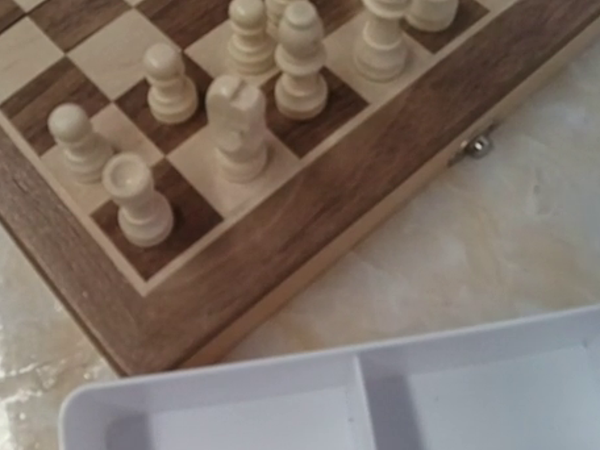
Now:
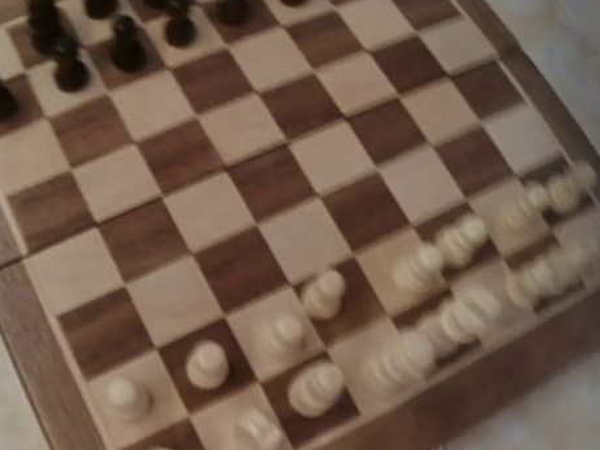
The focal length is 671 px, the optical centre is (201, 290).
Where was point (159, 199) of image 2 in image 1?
out of view
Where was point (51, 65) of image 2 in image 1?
out of view
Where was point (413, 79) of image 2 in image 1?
out of view
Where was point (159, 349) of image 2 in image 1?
[116, 100]
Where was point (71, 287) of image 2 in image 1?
[9, 75]
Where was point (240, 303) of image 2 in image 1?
[198, 36]
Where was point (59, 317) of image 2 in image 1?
[2, 106]
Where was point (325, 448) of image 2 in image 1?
[337, 147]
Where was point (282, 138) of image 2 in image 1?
out of view
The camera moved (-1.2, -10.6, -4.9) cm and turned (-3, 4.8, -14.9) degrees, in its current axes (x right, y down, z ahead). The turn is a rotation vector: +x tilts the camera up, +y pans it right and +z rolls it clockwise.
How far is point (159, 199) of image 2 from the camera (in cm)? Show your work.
Match in image 1: out of view, so can't triangulate
Estimated depth ≈ 28.4 cm
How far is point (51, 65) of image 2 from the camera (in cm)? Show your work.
Match in image 1: out of view, so can't triangulate
Estimated depth ≈ 30.5 cm
